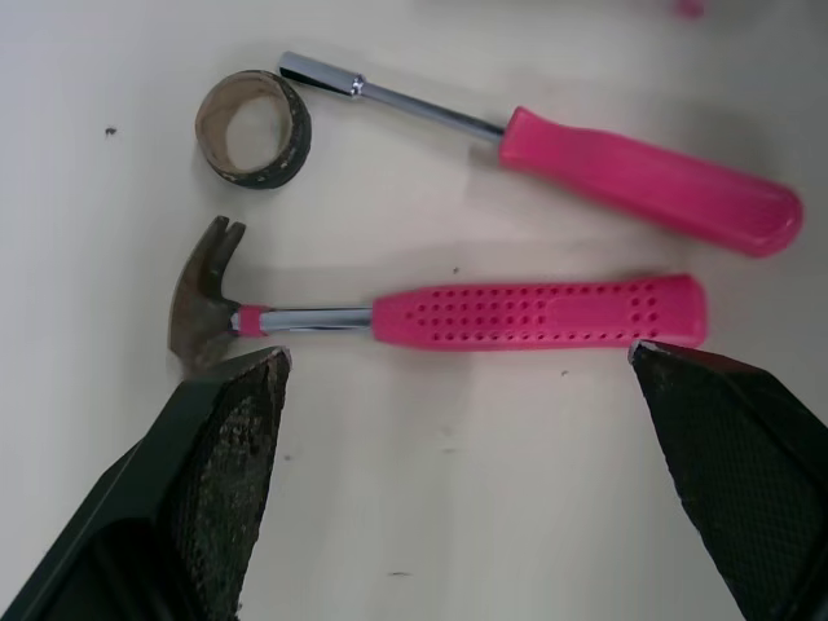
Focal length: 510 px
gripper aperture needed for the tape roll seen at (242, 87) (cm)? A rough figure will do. around 4 cm
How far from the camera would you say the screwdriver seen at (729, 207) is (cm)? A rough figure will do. around 14 cm
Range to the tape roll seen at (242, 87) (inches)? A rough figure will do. around 7 in
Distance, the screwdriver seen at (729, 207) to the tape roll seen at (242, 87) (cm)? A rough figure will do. around 16 cm
